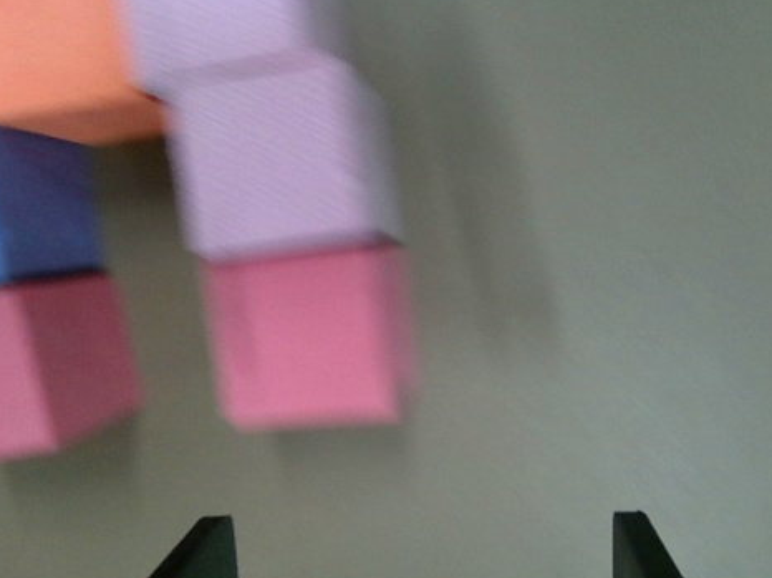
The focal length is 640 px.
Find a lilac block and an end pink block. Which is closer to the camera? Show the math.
Lilac block: at (277, 151), depth ≈ 20.6 cm
End pink block: at (35, 371), depth ≈ 23.7 cm
Compare the depths: 20.6 < 23.7
Closer: lilac block
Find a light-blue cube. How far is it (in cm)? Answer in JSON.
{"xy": [12, 189], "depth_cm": 24.3}
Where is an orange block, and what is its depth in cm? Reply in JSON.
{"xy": [42, 37], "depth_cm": 22.0}
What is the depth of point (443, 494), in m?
0.282
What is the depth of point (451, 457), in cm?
28.0
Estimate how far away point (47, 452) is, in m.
0.292
